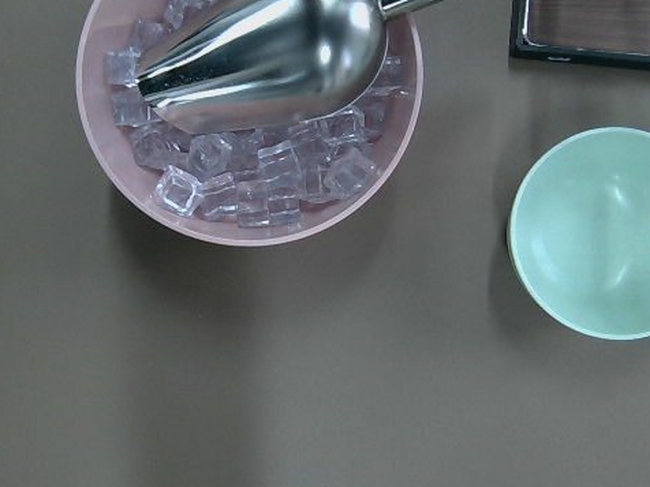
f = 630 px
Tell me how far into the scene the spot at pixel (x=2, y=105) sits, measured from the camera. Approximately 45.4 cm.
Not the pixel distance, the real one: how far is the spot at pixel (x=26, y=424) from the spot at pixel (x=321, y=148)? approx 28.4 cm
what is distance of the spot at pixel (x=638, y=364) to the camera It's roughly 44.9 cm from the lens.
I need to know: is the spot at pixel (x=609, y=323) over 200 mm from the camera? Yes.
